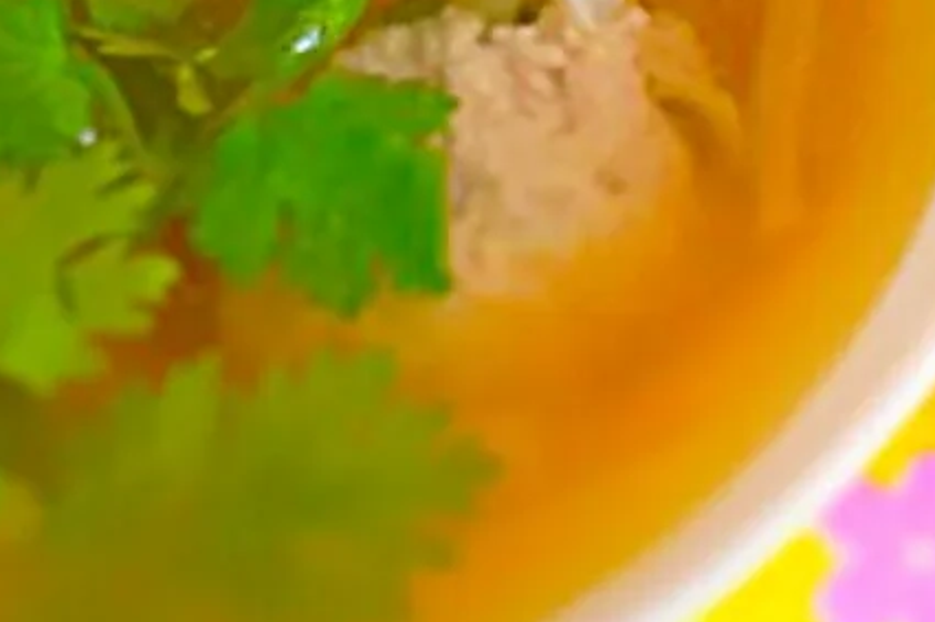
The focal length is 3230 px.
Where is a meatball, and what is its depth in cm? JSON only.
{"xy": [548, 124], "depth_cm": 27.2}
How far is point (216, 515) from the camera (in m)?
0.250
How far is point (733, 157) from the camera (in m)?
0.287
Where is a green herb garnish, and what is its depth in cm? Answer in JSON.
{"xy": [234, 519], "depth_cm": 25.0}
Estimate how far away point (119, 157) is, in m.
0.268
